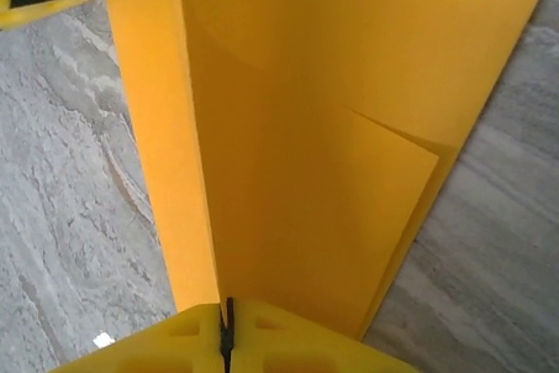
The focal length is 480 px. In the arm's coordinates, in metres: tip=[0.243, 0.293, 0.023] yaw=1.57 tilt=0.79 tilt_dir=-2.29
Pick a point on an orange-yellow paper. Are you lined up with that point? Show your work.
Orange-yellow paper: at (315, 50)
Where the gripper would land, going straight down: (254, 314)
Error right in the picture ≈ 0.018 m
Error up in the picture ≈ 0.053 m
Picture right, in the arm's axes = (cos(yaw), sin(yaw)) = (cos(1.57), sin(1.57)) = (0.001, 1.000)
Picture up, in the arm's axes = (-sin(yaw), cos(yaw)) = (-1.000, 0.001)
Move = error right × picture right + error up × picture up = 0.018 × (0.001, 1.000) + 0.053 × (-1.000, 0.001) = (-0.053, 0.018) m
Target = tip + move = (0.243, 0.293) + (-0.053, 0.018) = (0.190, 0.311) m
Length of the move = √((-0.053)² + 0.018²) = 0.056 m
Lined up (within 0.02 m)? 0.056 ≥ 0.02, so no
